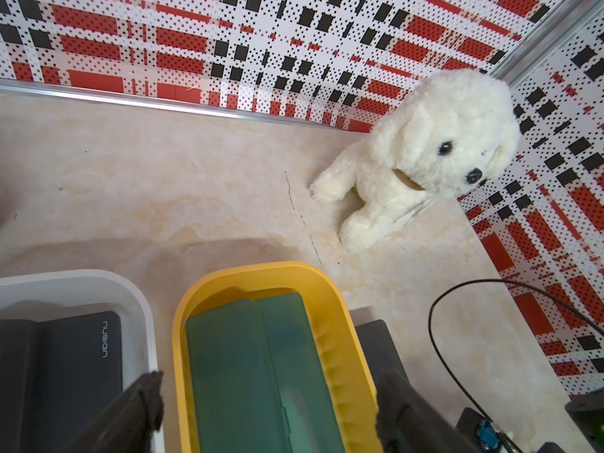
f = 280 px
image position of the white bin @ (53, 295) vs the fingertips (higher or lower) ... Higher
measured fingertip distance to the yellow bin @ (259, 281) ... 18.2 centimeters
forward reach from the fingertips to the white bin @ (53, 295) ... 10.8 centimeters
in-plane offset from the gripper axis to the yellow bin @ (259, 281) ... Left 0.8 centimeters, down 8.0 centimeters
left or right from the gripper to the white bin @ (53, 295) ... Left
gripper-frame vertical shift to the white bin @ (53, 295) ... Down 5.2 centimeters
